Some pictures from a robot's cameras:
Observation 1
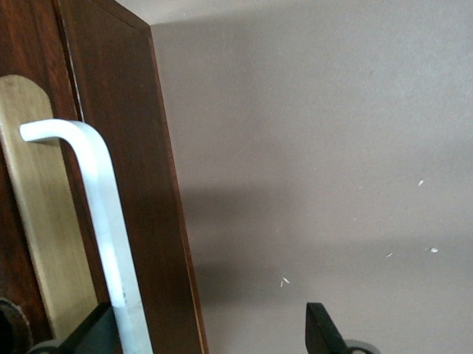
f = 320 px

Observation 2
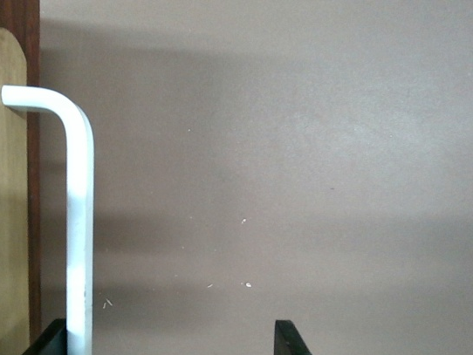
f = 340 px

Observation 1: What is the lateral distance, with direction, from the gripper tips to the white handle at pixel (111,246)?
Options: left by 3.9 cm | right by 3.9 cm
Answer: left by 3.9 cm
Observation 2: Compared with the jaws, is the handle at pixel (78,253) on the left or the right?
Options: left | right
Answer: left
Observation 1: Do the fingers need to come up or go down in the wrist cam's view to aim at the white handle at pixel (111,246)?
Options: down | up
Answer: up
